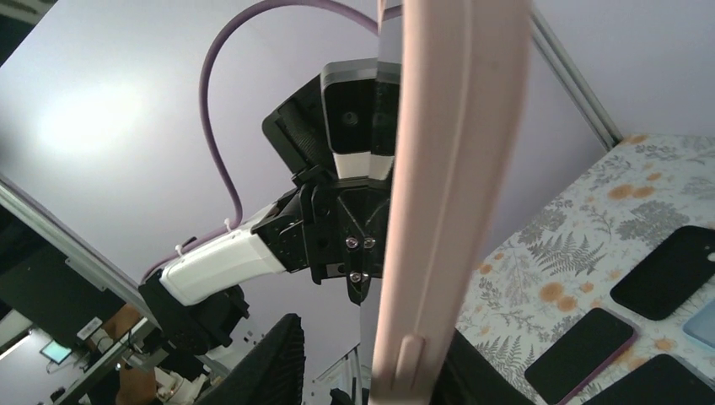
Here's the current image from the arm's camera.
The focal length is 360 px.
The distance between the camera and pixel x=125, y=84 comes out to twenty-eight inches.
Looking through the camera, pixel x=194, y=109 is about twenty-nine inches away.
From the look of it, pixel x=64, y=65 is twenty-seven inches from the camera.
